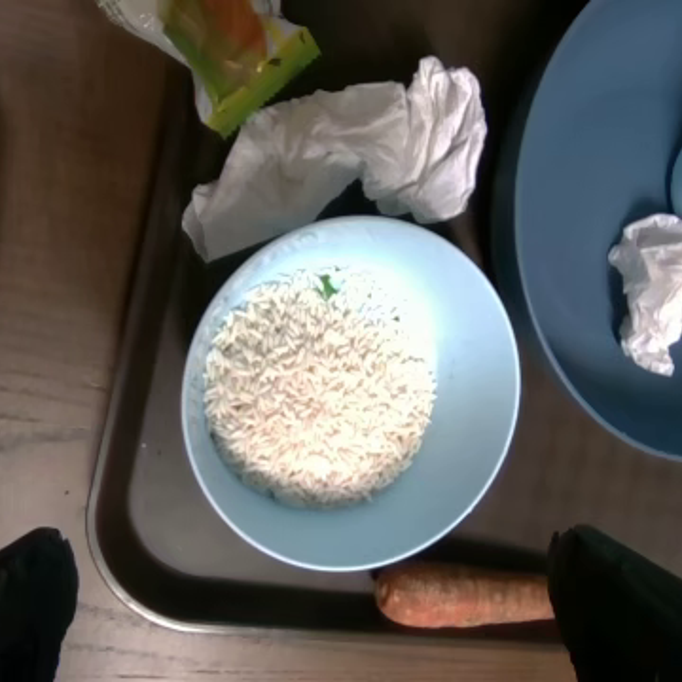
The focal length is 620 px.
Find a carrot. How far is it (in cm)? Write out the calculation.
Pixel: (430, 595)
Edge pixels: (464, 567), (464, 626)
Size in the image = 626 − 567 = 59 px
True size ≈ 2.3 cm
Depth = focal length × true size ÷ size in the image = 620 × 2.3 ÷ 59 = 24.2 cm
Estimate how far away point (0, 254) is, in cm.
21.5
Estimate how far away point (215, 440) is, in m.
0.221
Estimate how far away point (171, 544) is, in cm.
24.0
